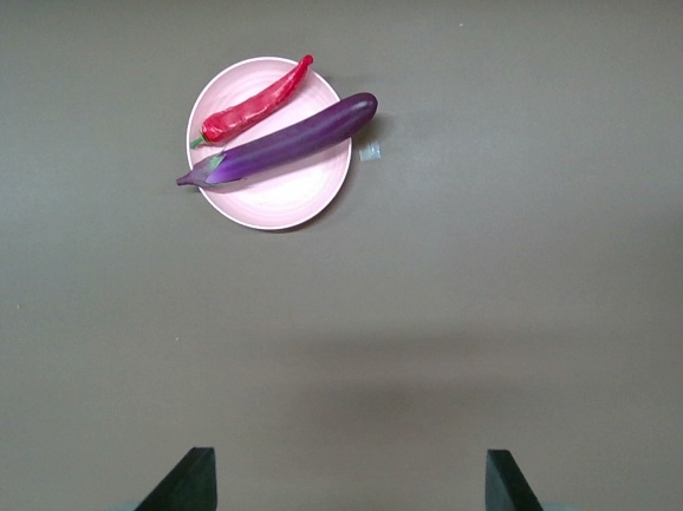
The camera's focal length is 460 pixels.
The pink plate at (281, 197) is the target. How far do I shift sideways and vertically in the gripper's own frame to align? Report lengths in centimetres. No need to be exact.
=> Left by 11 cm, up by 13 cm
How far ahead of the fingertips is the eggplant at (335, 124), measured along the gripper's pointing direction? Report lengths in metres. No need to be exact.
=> Approximately 0.36 m
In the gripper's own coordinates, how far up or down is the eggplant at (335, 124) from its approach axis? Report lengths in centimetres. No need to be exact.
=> Up by 21 cm
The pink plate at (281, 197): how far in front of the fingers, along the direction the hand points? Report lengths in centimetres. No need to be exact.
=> Approximately 41 cm
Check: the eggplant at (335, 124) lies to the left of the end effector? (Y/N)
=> Y
